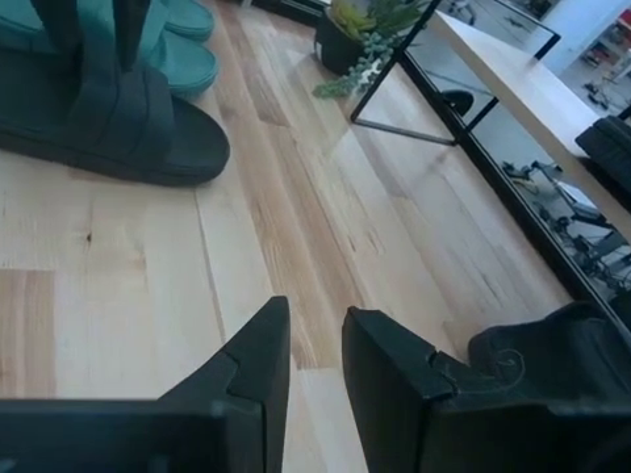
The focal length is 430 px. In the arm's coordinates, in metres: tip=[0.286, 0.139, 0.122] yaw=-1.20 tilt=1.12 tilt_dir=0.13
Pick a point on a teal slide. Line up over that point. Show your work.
Teal slide: pixel (3, 20)
Where the gripper would land: (166, 449)
Offset right in the picture ≈ -0.177 m
Offset up in the picture ≈ 0.277 m
Picture right, in the arm's axes = (cos(yaw), sin(yaw)) = (cos(-1.20), sin(-1.20)) = (0.362, -0.932)
Picture up, in the arm's axes = (-sin(yaw), cos(yaw)) = (0.932, 0.362)
Move = offset right × picture right + offset up × picture up = -0.177 × (0.362, -0.932) + 0.277 × (0.932, 0.362) = (0.194, 0.265) m
Goal = tip + move = (0.286, 0.139) + (0.194, 0.265) = (0.480, 0.404) m
Distance to move = √(0.194² + 0.265²) = 0.328 m
Lined up to begin with (within 0.02 m)? 0.328 ≥ 0.02, so no
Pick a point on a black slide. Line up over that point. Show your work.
Black slide: pixel (76, 107)
Where the gripper would land: (166, 449)
Offset right in the picture ≈ -0.096 m
Offset up in the picture ≈ 0.173 m
Picture right, in the arm's axes = (cos(yaw), sin(yaw)) = (cos(-1.20), sin(-1.20)) = (0.362, -0.932)
Picture up, in the arm's axes = (-sin(yaw), cos(yaw)) = (0.932, 0.362)
Move = offset right × picture right + offset up × picture up = -0.096 × (0.362, -0.932) + 0.173 × (0.932, 0.362) = (0.126, 0.152) m
Goal = tip + move = (0.286, 0.139) + (0.126, 0.152) = (0.412, 0.291) m
Distance to move = √(0.126² + 0.152²) = 0.197 m
Lined up to begin with (within 0.02 m)? 0.197 ≥ 0.02, so no
